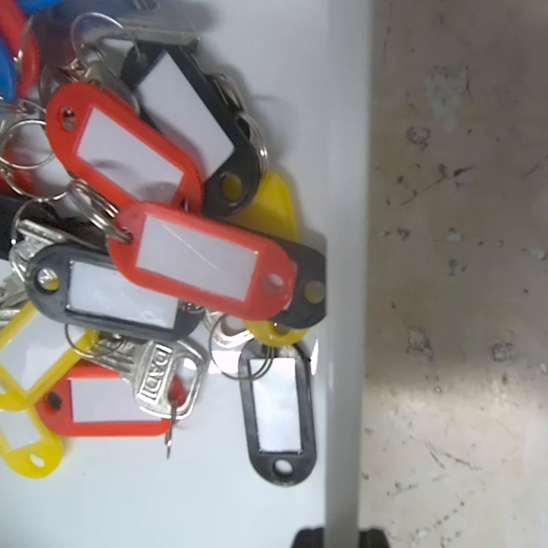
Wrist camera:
Shifting the red tag at pixel (192, 258) which way, left or right in the camera view, would widen the horizontal gap between it and the red-tagged key at pixel (108, 148)?
[1] left
[2] right

2

Which would a vertical shutter slit moving right-to-left across the frame expose first, the red tag at pixel (192, 258) or the red-tagged key at pixel (108, 148)?
[1] the red-tagged key
[2] the red tag

2

